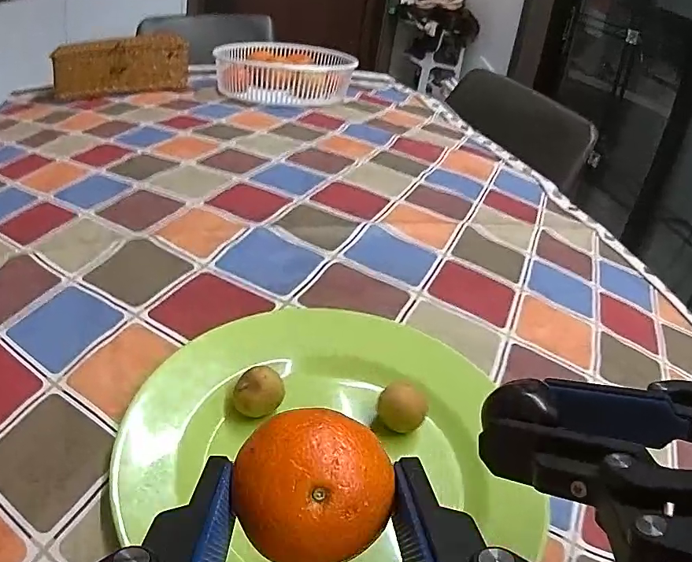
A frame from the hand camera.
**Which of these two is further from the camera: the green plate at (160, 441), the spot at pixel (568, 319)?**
The spot at pixel (568, 319) lies farther out.

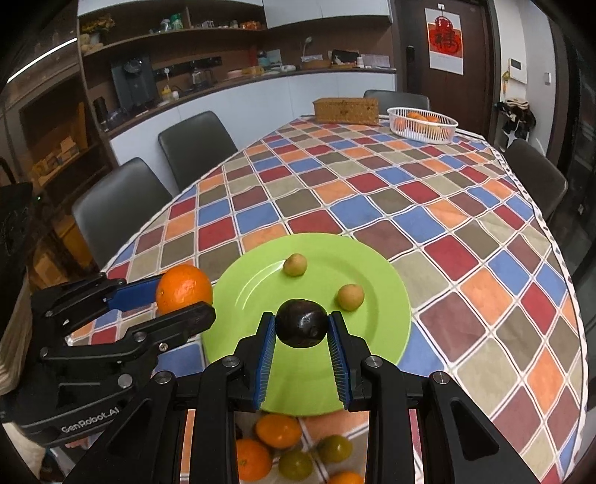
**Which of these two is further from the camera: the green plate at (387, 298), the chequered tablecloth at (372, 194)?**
The chequered tablecloth lies farther out.

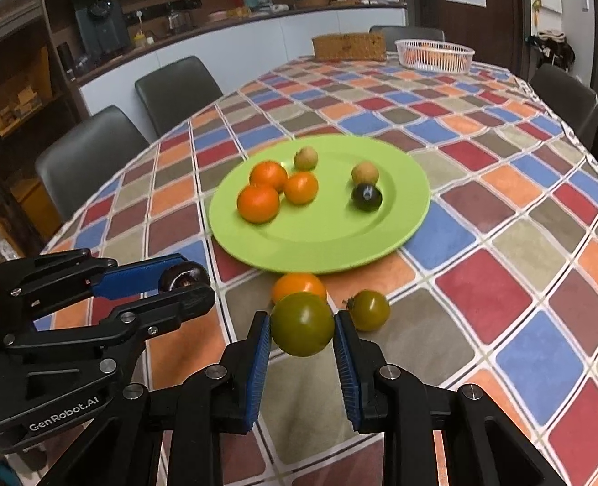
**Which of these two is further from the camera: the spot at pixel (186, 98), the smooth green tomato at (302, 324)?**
The spot at pixel (186, 98) lies farther out.

